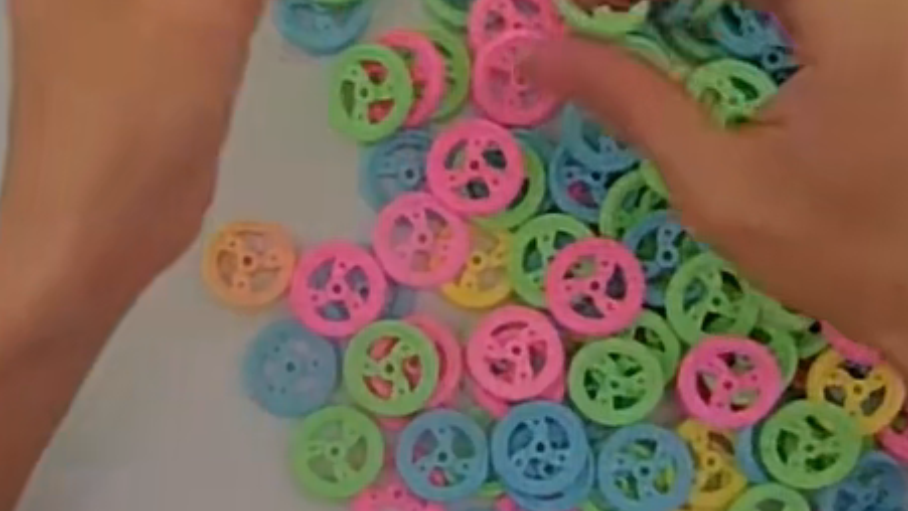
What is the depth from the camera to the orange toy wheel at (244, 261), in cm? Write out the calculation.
Opposite edges: (201, 261), (297, 261)
Actual size across the line of sight ≈ 3.1 cm
Size in pixels = 297 - 201 = 96 px
Focal length ≈ 1140 px
Depth = focal length · actual size / size in pixels = 1140 · 3.1 / 96 = 36.8 cm
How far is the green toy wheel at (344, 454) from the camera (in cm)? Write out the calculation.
Opposite edges: (338, 404), (338, 502)
Actual size across the line of sight ≈ 3.1 cm
Size in pixels = 502 - 404 = 98 px
Depth = focal length · actual size / size in pixels = 1140 · 3.1 / 98 = 36.1 cm
